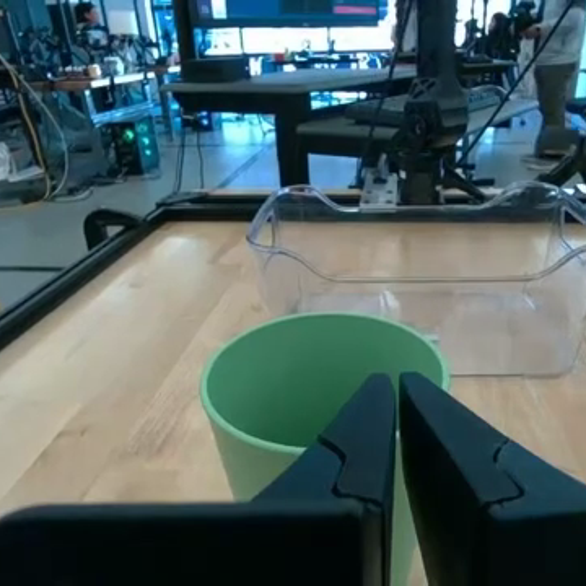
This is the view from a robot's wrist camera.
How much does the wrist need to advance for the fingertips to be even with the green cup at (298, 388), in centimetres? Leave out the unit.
6.8

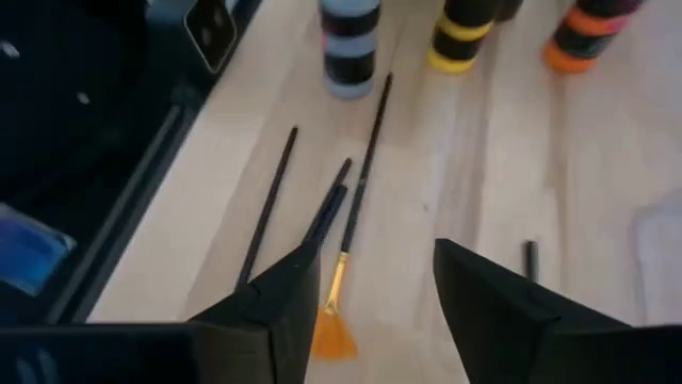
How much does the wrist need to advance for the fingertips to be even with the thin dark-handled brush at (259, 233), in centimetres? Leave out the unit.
7.1

